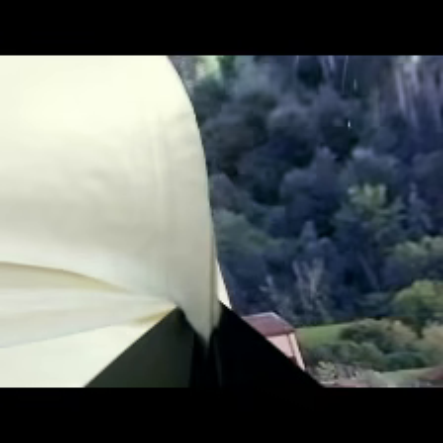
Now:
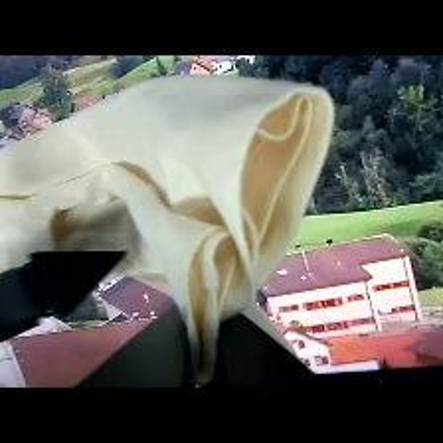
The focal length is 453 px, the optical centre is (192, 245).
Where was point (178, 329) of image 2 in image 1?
on the gripper
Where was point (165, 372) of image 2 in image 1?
on the gripper
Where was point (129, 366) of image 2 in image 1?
on the gripper
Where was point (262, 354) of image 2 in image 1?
on the gripper
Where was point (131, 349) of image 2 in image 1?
on the gripper
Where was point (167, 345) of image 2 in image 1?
on the gripper
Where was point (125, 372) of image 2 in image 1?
on the gripper
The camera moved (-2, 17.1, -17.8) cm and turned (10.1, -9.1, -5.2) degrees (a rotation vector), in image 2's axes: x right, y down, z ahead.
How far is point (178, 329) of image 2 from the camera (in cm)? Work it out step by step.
In image 1: it moves with the camera, so can't triangulate
Depth by eye ≈ 16.9 cm
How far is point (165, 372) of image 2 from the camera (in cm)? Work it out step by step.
In image 1: it moves with the camera, so can't triangulate
Depth by eye ≈ 14.6 cm
